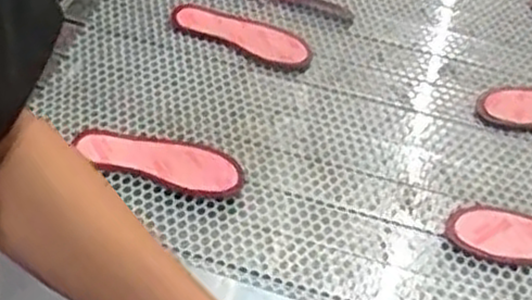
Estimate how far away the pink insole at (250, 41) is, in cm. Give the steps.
Edge pixels: (171, 12), (311, 59)
Real size ≈ 22.2 cm
Size in the image = √((311 - 171)² + (59 - 12)²) = 148 px
Focal length ≈ 780 px
Distance = focal length × real size / size in the image = 780 × 22.2 / 148 = 117.0 cm
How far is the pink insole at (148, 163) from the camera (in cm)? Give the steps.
Edge pixels: (75, 137), (242, 185)
Real size ≈ 22.6 cm
Size in the image = √((242 - 75)² + (185 - 137)²) = 174 px
Distance = focal length × real size / size in the image = 780 × 22.6 / 174 = 101.3 cm
